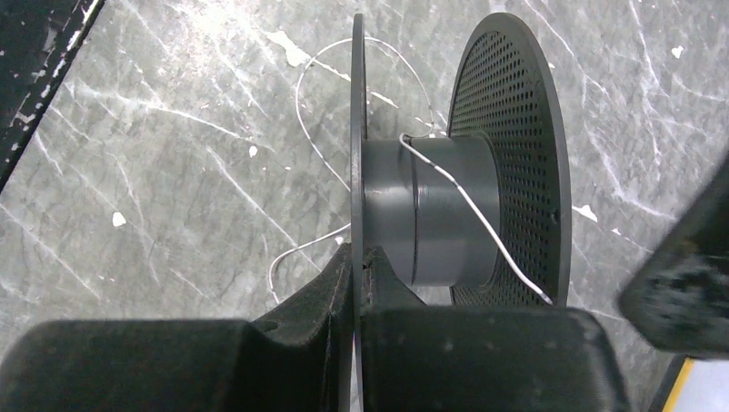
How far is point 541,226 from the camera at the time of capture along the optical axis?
5.20 inches

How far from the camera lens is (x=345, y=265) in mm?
118

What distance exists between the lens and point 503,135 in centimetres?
16.2

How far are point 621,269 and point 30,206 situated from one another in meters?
0.486

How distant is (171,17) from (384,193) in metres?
0.229

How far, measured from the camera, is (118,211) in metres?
0.288

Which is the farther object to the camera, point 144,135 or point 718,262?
point 144,135

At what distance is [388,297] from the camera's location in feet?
0.303

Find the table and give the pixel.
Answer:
[306, 100]

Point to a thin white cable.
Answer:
(490,230)

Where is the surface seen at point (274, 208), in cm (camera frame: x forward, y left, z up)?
(30.7, 6.9, -0.2)

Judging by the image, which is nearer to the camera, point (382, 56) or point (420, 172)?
point (420, 172)

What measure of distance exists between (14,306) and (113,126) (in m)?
0.142

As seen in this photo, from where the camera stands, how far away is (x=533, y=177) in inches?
5.43

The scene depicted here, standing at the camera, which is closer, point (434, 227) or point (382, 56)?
point (434, 227)

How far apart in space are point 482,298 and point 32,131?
1.027ft

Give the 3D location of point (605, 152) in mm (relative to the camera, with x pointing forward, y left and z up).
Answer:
(354, -223, 50)

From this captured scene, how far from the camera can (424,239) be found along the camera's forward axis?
17.0cm

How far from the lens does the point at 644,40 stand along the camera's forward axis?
0.354 m
